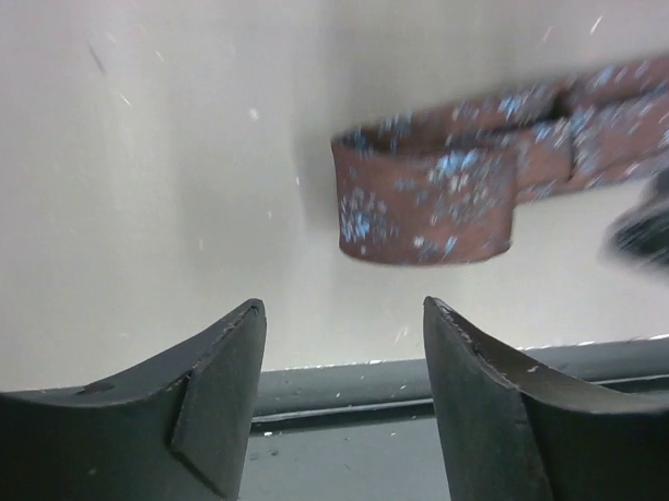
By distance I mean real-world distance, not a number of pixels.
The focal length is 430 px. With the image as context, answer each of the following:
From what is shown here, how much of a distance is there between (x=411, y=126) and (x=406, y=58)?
3.5cm

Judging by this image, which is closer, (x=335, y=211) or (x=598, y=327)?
(x=335, y=211)

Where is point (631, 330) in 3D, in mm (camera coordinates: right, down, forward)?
(201, 54, 283)

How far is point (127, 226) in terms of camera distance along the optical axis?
22.0 centimetres

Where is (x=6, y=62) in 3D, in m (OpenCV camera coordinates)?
(-0.151, -0.087, 0.198)

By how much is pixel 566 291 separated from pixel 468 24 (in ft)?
0.562

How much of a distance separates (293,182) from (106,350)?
0.448 ft

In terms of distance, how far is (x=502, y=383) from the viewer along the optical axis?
0.250 feet

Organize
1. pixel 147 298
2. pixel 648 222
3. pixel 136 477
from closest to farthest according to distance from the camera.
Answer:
pixel 136 477 < pixel 648 222 < pixel 147 298

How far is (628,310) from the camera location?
0.279 meters

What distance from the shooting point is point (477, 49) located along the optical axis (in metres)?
0.229

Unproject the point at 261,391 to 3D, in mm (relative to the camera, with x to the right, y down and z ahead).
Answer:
(-43, 84, 254)

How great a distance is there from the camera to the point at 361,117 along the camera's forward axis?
0.227 m

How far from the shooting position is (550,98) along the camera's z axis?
23.6 centimetres

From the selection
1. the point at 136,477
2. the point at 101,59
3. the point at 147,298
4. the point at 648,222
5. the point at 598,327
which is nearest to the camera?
the point at 136,477

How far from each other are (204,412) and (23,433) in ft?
0.154

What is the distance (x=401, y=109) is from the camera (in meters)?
0.230

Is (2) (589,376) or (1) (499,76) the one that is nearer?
(1) (499,76)

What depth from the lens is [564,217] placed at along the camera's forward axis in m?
0.257

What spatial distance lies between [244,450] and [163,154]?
0.154 meters

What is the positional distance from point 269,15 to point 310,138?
62 millimetres

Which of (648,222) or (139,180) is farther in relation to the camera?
(139,180)

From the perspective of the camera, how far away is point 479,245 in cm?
18.0
